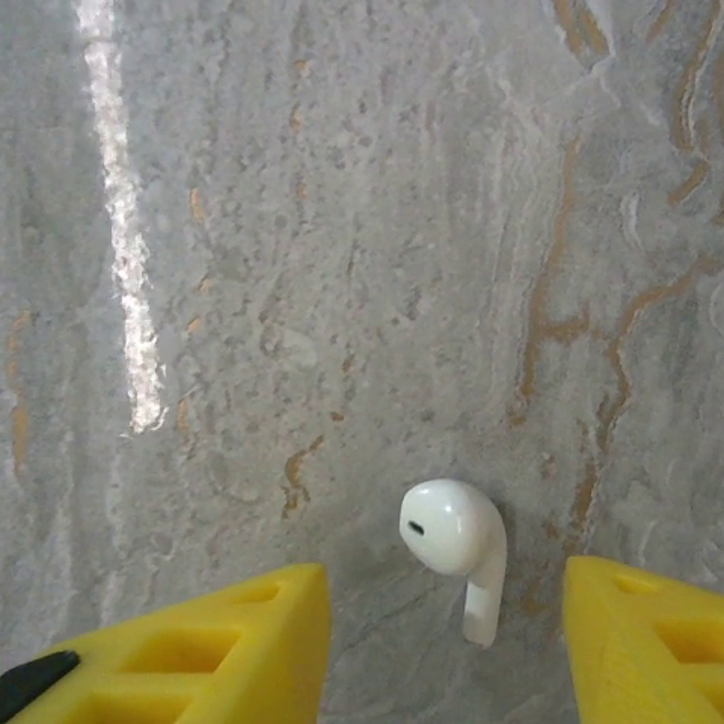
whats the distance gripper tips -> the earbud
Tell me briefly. I'd put it at 0.4 inches.
